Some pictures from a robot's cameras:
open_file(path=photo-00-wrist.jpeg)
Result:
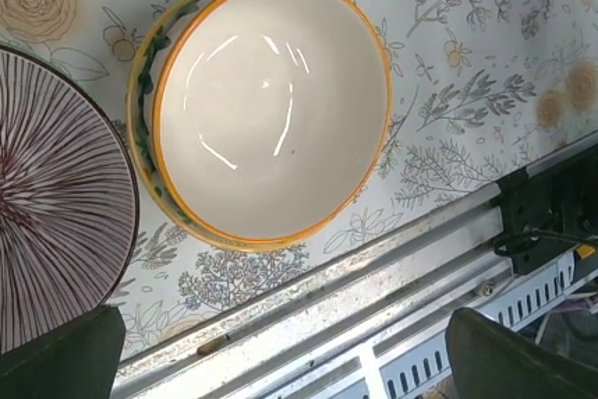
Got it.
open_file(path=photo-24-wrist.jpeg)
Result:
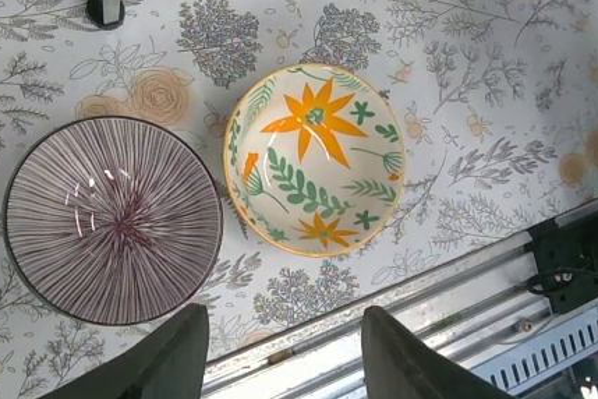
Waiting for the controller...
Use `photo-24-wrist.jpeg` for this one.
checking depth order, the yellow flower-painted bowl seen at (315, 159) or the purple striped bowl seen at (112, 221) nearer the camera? the purple striped bowl
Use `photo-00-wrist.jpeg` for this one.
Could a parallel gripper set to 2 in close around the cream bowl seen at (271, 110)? no
